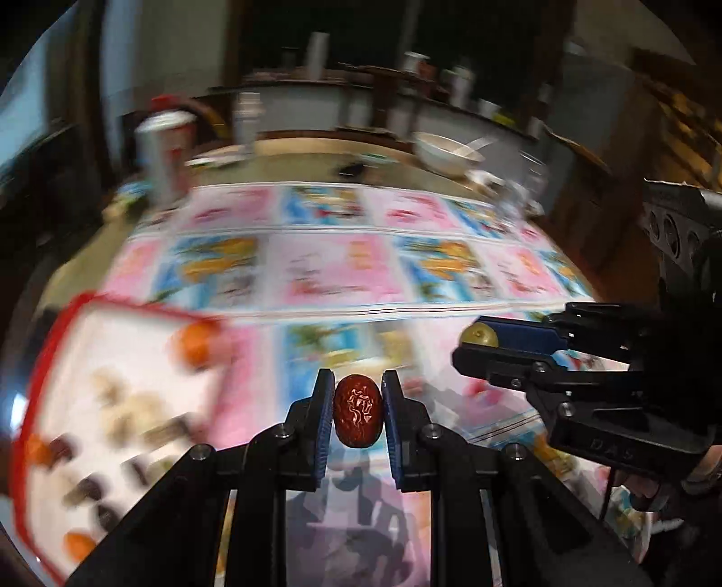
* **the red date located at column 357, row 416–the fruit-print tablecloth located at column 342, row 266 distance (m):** 0.235
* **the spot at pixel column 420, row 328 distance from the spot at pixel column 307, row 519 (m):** 0.206
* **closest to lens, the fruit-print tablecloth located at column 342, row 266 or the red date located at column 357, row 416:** red date
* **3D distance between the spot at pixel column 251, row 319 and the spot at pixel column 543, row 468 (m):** 0.251
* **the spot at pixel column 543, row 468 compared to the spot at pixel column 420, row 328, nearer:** spot at pixel column 543, row 468
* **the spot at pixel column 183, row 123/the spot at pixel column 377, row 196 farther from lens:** spot at pixel column 377, row 196
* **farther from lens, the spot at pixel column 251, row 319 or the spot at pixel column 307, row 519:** spot at pixel column 251, row 319
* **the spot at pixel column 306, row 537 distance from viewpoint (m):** 0.140
